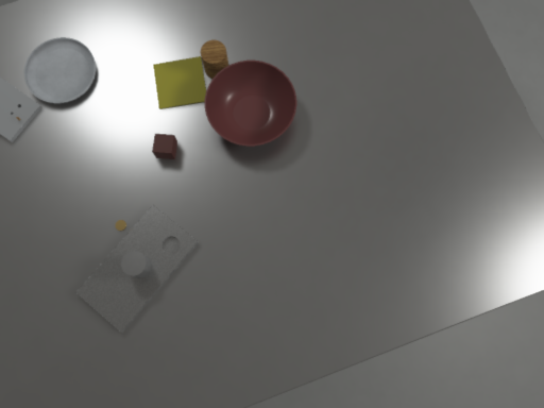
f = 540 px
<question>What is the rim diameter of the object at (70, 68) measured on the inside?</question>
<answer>14 cm</answer>
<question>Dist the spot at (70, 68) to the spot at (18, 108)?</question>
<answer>13 cm</answer>
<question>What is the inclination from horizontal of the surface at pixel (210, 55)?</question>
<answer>1 deg</answer>
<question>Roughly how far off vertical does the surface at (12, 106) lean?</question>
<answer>90 deg</answer>
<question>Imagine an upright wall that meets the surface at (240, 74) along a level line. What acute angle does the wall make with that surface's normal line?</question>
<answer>56 deg</answer>
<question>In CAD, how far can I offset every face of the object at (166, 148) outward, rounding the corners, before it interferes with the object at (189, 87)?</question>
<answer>6 cm</answer>
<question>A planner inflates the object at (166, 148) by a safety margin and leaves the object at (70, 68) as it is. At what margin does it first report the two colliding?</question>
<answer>17 cm</answer>
